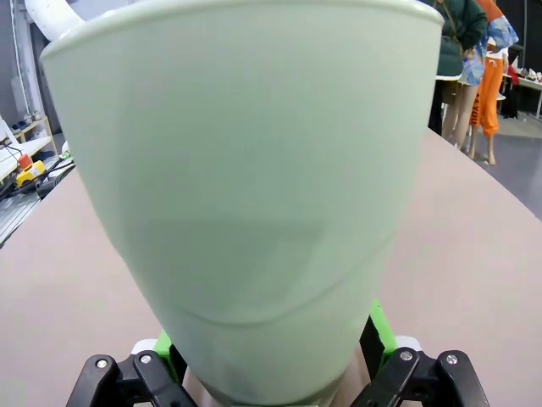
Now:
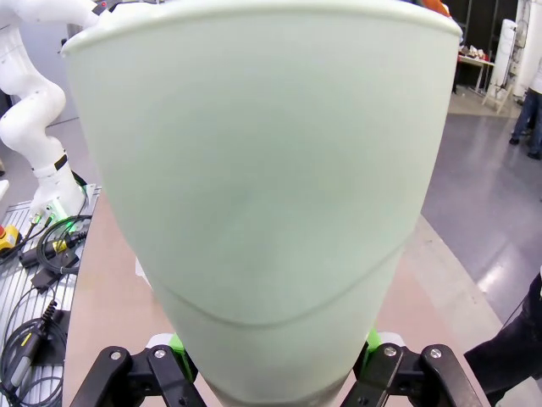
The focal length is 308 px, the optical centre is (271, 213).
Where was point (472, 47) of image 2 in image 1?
[531, 70]
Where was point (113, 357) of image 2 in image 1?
on the gripper
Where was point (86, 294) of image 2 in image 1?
[74, 177]
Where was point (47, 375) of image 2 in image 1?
hidden
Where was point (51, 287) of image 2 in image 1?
hidden
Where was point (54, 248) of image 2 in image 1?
hidden
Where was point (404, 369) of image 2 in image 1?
on the gripper
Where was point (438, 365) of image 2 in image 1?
on the gripper
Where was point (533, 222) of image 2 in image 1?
out of view
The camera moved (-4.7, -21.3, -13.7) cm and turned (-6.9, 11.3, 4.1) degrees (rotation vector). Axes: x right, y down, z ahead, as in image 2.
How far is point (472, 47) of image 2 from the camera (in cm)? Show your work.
Same point in image 1: (531, 70)
Lens distortion: too large to triangulate
Depth ≈ 368.3 cm
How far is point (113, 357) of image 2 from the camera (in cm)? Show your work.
Same point in image 1: it moves with the camera, so can't triangulate
Depth ≈ 8.5 cm
